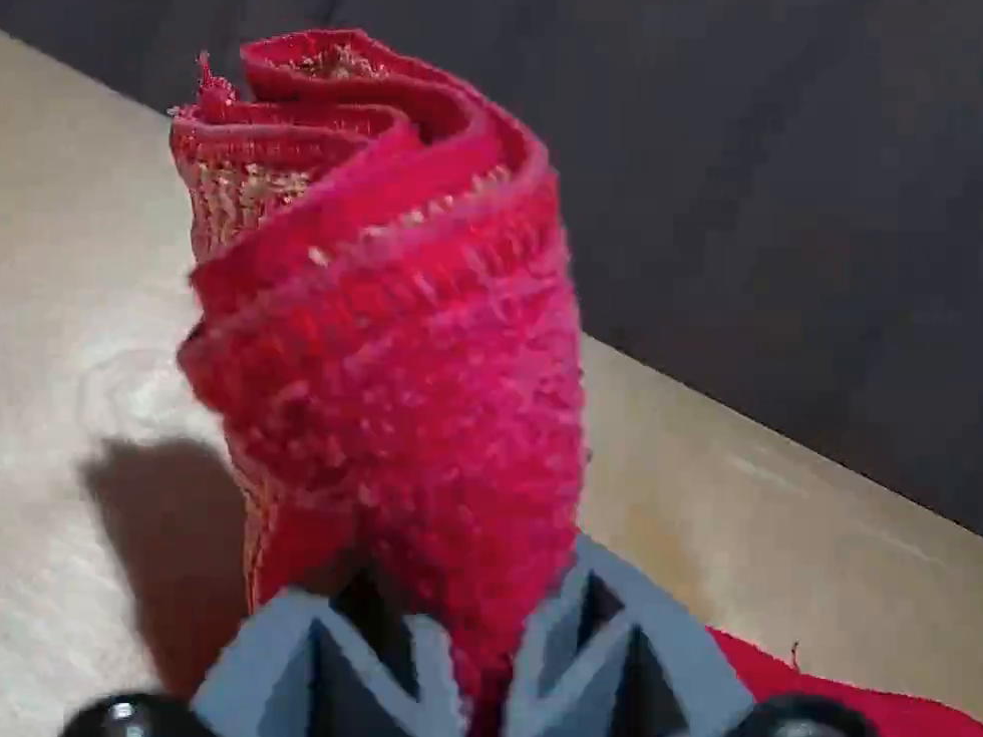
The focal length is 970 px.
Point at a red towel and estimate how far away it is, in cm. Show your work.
Pixel: (409, 381)
Endpoints: (194, 393), (582, 377)
Size in pixels = sqrt((582 - 194)^2 + (393 - 377)^2) = 388 px
Physical size: about 4.2 cm
Depth = focal length * physical size / size in pixels = 970 * 4.2 / 388 = 10.5 cm
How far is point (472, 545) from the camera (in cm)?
10.1
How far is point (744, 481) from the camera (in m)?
0.415
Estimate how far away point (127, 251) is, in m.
0.351
